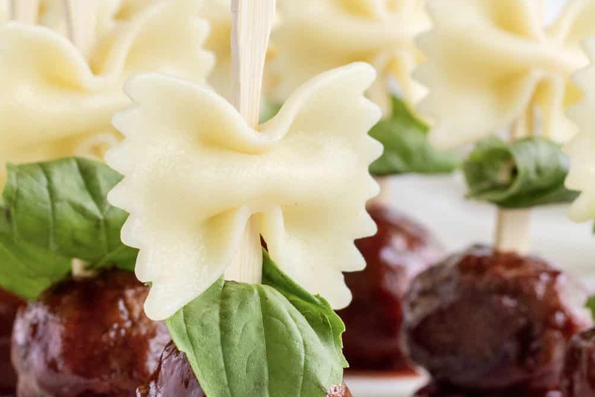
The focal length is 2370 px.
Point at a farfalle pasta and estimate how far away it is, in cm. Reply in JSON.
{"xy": [245, 182], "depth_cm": 33.1}
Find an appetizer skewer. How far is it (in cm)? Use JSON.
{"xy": [229, 282], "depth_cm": 34.0}
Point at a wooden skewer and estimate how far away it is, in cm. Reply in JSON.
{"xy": [252, 21], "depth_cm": 33.7}
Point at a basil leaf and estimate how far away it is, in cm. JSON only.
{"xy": [262, 356], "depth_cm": 33.3}
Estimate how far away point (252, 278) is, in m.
0.343
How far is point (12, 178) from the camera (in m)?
0.366
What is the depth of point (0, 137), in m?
0.372
